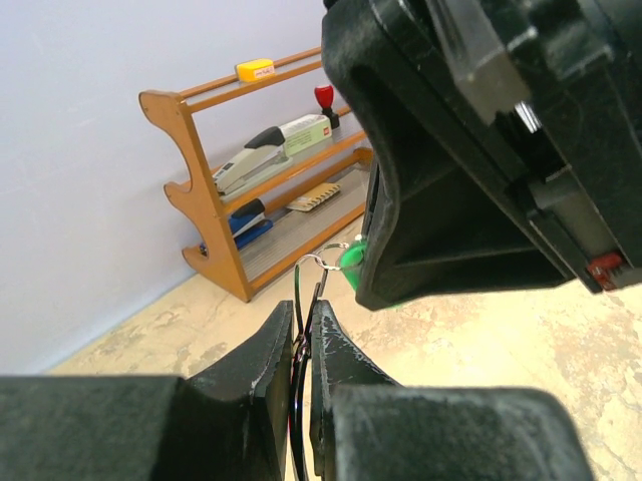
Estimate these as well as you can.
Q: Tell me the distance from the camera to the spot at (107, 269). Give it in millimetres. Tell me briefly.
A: Estimated at 614 mm.
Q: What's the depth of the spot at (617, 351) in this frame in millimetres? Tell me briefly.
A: Maybe 414 mm.
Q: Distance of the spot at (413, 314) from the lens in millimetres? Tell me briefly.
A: 514 mm, roughly.
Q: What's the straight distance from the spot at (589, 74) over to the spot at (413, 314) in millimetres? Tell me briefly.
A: My estimate is 483 mm.
